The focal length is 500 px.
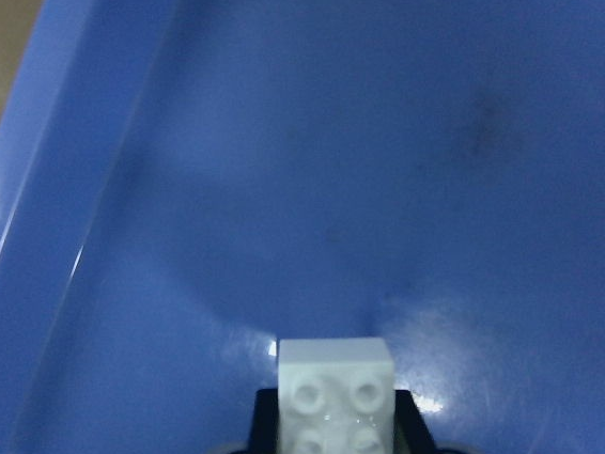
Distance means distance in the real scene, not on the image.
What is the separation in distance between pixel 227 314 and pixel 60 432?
0.084m

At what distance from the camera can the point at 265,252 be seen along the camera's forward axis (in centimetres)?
17.7

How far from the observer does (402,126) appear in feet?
0.552

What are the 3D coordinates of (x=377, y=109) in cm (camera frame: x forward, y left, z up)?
(16.8, -2.5, 4.0)

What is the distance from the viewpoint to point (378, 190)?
0.564 ft

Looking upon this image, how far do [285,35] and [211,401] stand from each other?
13.5cm

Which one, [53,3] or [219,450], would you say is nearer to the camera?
[219,450]

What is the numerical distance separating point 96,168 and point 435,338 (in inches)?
5.33

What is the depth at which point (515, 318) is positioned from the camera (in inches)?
6.97

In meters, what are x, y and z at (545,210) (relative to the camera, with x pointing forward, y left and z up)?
(0.170, -0.083, 0.005)

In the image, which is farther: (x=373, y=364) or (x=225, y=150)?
(x=225, y=150)

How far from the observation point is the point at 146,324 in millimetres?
183

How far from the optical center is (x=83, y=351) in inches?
7.33

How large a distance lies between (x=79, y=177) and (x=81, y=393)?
0.083m

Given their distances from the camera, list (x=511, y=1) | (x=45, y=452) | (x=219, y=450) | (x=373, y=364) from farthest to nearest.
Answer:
(x=45, y=452) > (x=511, y=1) > (x=373, y=364) > (x=219, y=450)

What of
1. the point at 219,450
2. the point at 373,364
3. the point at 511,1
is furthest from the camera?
the point at 511,1

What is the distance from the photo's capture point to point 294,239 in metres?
0.176

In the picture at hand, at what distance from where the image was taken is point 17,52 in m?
0.172

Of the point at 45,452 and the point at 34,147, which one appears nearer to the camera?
the point at 34,147

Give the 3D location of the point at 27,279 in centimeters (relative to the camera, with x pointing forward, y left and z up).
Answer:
(16.9, 9.4, -1.8)

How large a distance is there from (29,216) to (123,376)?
0.226ft

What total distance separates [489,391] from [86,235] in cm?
15.8

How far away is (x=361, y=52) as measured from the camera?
16.5cm
